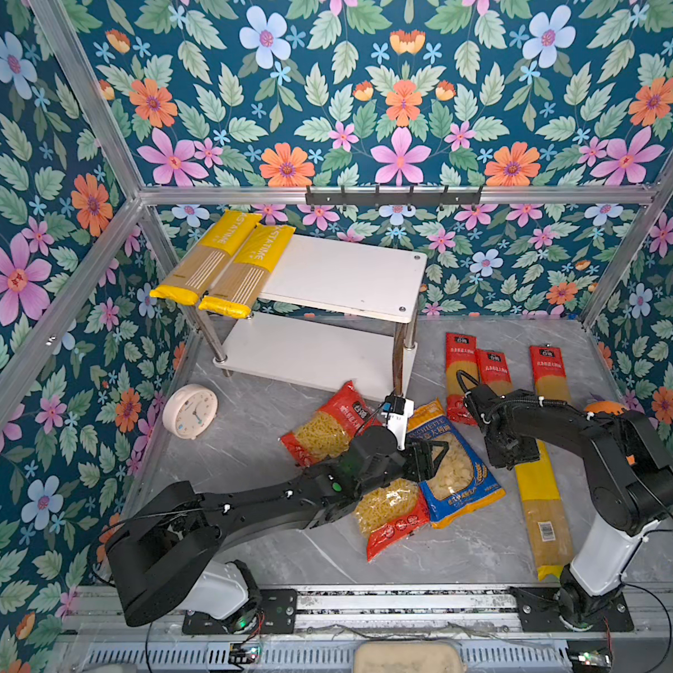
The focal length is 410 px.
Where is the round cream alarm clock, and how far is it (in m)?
(189, 411), 0.937 m
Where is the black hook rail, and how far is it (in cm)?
(342, 198), 94.2 cm
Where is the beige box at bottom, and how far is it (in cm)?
(369, 656), 67.4 cm
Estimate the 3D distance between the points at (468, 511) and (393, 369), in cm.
33.8
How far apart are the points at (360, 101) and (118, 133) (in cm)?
50.7
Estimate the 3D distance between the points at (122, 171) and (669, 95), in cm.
113.1
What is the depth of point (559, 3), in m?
0.69
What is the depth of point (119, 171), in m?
0.89
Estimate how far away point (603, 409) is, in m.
0.91
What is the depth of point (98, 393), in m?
0.86
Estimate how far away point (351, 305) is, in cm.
76.9
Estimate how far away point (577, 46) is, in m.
0.73
